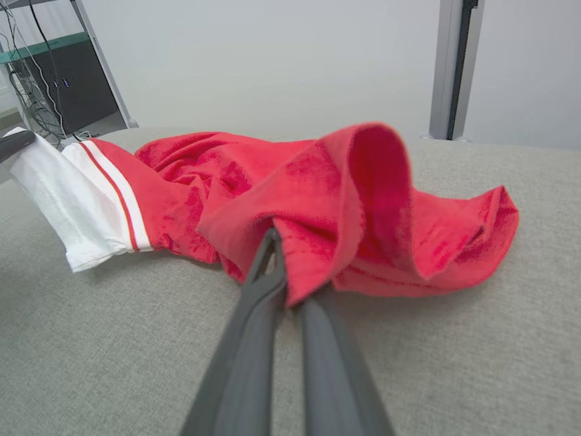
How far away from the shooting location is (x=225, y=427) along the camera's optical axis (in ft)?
0.170

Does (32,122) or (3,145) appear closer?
(3,145)

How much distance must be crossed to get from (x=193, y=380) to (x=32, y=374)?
0.385 ft

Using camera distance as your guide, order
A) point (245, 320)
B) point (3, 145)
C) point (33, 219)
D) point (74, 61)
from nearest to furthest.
point (245, 320) < point (3, 145) < point (33, 219) < point (74, 61)

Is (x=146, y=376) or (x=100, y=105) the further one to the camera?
(x=100, y=105)

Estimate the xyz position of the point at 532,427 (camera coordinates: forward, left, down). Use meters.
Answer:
(0.135, -0.107, 0.092)

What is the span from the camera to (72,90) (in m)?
1.861

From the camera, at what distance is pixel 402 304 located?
0.191m

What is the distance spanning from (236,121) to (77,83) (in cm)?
159.0

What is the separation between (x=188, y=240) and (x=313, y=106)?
59.8cm

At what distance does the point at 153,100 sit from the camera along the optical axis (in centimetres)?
102.5

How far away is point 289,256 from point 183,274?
178mm

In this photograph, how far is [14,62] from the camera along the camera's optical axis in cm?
162.4

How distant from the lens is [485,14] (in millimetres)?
511

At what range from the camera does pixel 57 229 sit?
24.7 centimetres

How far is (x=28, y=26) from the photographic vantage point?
160.6 centimetres

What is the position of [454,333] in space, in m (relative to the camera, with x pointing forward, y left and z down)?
(0.173, -0.090, 0.063)

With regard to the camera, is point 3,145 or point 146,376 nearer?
point 146,376

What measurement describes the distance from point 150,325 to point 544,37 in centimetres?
67.7

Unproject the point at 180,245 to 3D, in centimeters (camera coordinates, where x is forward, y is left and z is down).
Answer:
(25.3, 8.8, 2.1)

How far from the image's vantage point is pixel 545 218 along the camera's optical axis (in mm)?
235

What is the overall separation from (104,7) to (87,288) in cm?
99.7

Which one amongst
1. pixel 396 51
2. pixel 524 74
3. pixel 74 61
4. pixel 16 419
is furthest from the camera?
pixel 74 61
